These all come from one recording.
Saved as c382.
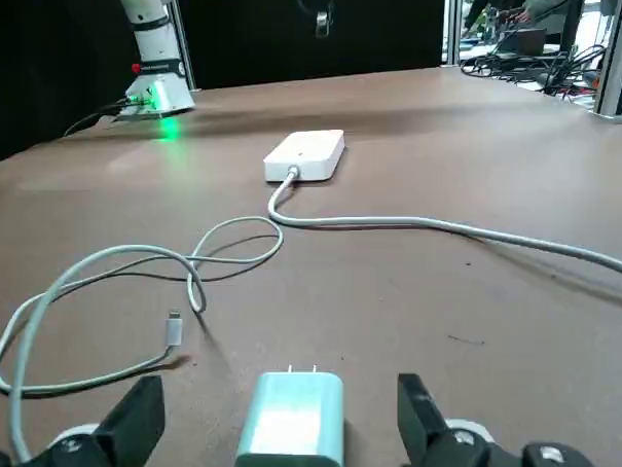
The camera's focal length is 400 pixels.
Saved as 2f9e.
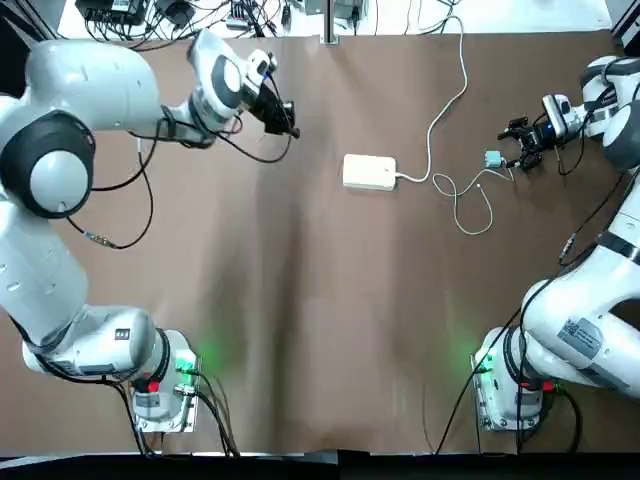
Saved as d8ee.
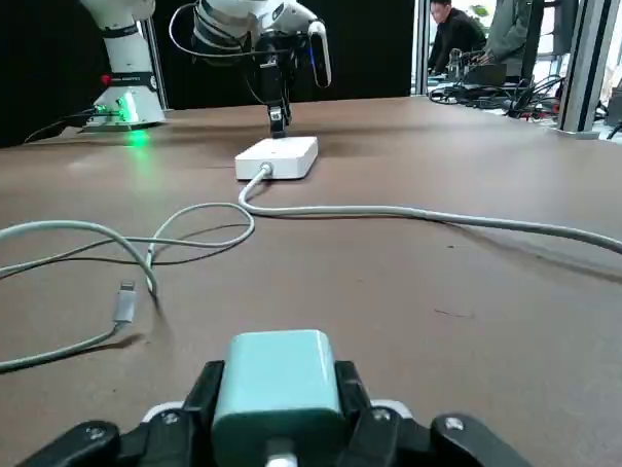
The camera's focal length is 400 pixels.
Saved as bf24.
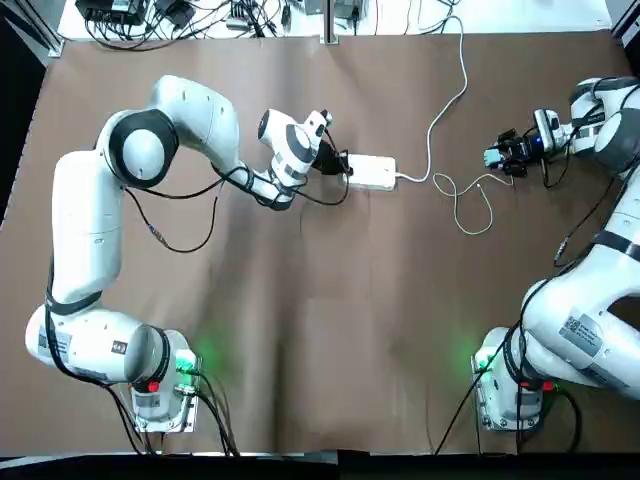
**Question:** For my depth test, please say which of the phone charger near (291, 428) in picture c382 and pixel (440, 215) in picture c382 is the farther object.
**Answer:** pixel (440, 215) in picture c382

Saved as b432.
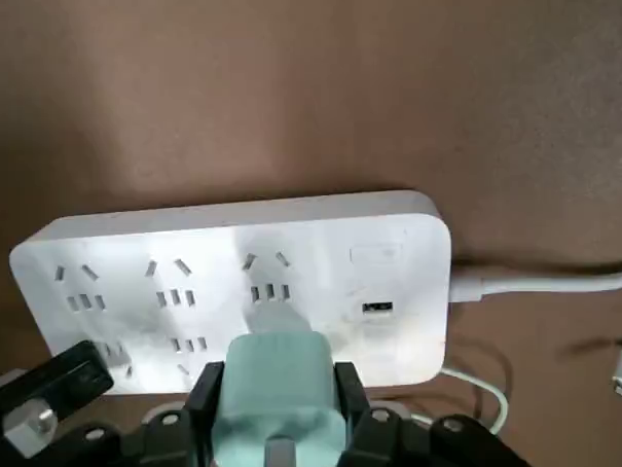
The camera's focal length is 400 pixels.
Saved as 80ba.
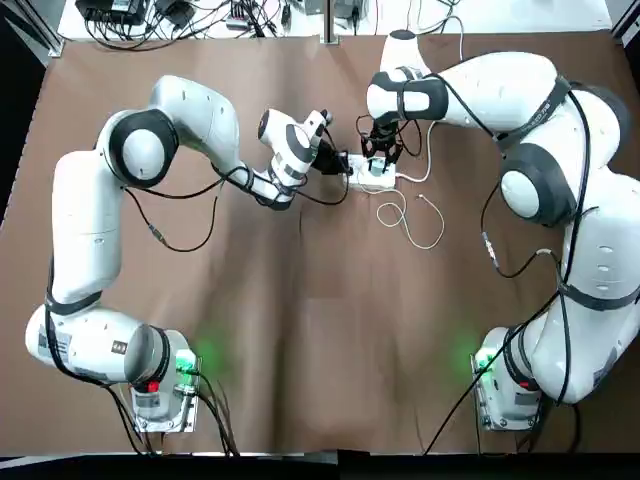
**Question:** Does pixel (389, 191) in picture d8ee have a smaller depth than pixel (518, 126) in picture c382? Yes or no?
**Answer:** yes

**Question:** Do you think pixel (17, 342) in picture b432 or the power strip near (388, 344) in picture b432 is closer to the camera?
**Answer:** the power strip near (388, 344) in picture b432

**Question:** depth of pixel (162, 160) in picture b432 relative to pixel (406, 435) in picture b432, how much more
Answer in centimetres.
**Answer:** 6.8 cm

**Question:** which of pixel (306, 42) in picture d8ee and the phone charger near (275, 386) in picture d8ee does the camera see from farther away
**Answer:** pixel (306, 42) in picture d8ee

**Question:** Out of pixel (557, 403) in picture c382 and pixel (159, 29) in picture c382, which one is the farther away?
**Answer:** pixel (159, 29) in picture c382

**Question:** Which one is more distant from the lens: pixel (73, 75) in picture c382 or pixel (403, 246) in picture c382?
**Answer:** pixel (73, 75) in picture c382

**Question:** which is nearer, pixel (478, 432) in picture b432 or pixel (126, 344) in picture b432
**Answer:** pixel (478, 432) in picture b432

